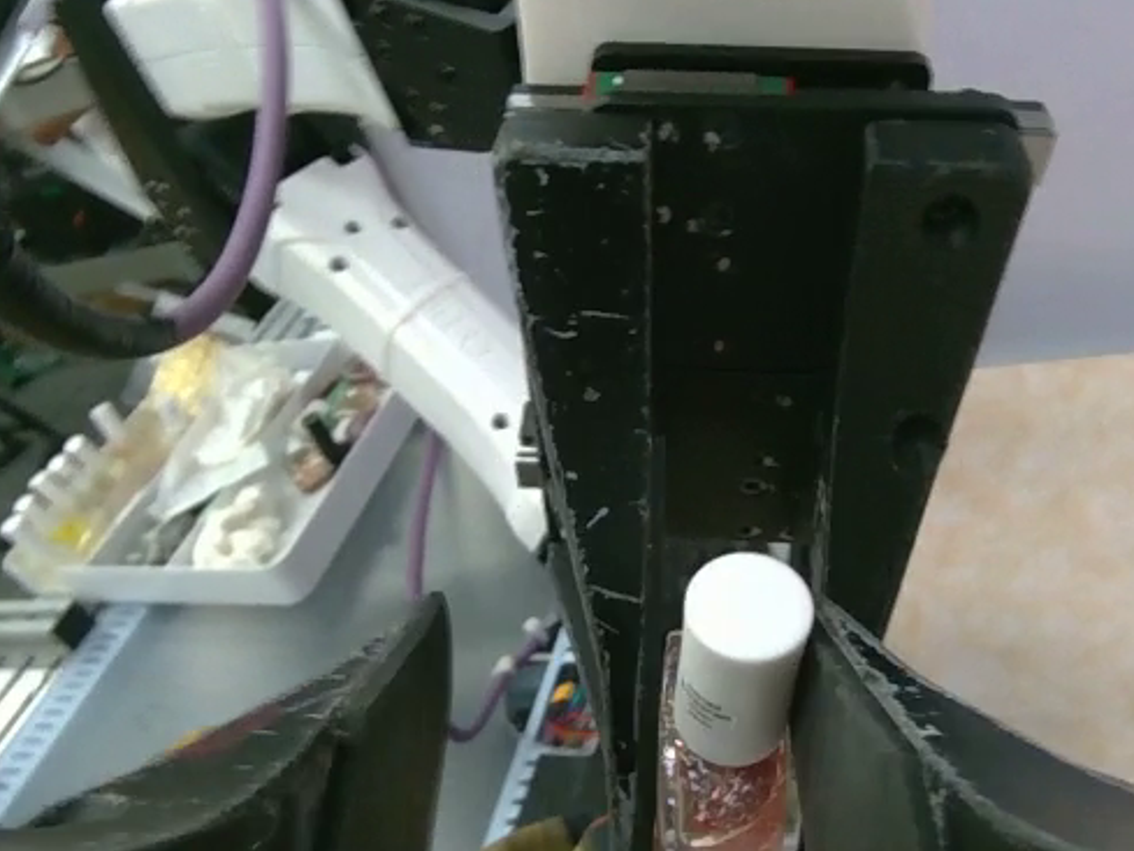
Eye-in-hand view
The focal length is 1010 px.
Input: which way should the white cap at [745, 608] move sideways to be horizontally centered in the image? select one please.
A: right B: left
Output: B
Input: If the robot picked up the nail polish bottle, which way would it have to carry it in the image to reach the white cap at [745, 608], down or up?
A: down B: up
Output: B
Input: Is the white cap at [745, 608] thinner than 3 cm across?
A: Yes B: No
Output: A
